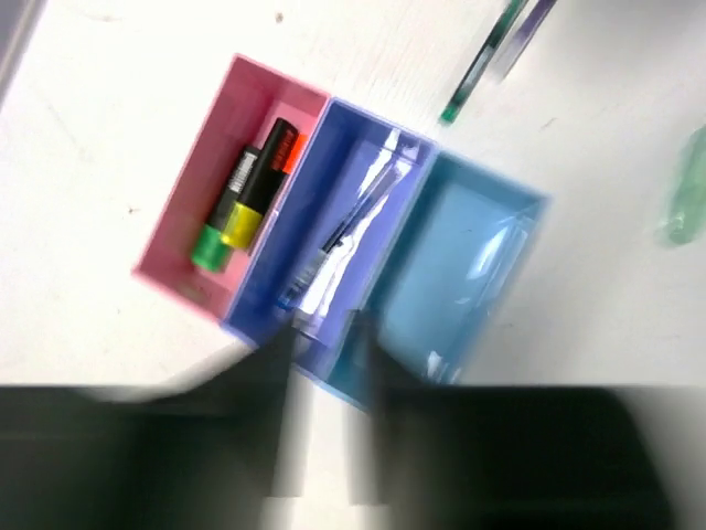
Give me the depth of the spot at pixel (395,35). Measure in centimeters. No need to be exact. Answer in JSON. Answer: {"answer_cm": 34}
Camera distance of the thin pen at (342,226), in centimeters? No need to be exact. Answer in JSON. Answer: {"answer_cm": 34}
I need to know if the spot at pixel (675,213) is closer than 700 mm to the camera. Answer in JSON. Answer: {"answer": true}
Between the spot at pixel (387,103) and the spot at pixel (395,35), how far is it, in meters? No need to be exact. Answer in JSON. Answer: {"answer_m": 0.05}
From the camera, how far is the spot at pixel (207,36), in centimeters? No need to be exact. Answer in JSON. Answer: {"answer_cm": 36}
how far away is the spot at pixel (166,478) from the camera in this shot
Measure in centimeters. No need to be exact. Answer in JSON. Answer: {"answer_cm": 4}
